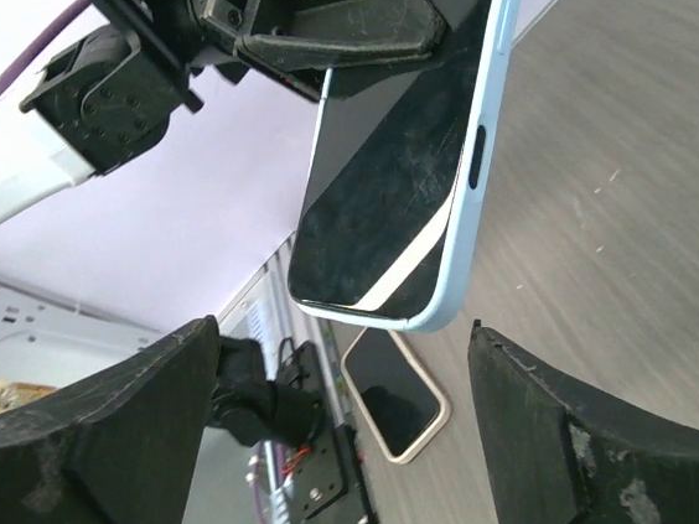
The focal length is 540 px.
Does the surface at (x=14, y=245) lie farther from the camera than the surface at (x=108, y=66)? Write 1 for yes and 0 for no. 1
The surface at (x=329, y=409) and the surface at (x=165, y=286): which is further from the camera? The surface at (x=165, y=286).
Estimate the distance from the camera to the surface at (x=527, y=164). 51.8 cm.
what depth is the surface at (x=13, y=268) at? 74.0 cm.
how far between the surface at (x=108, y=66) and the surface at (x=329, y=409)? 40.8 cm.
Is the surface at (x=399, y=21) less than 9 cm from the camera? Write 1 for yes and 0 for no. 0
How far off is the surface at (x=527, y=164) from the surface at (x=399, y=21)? 37.8 cm.
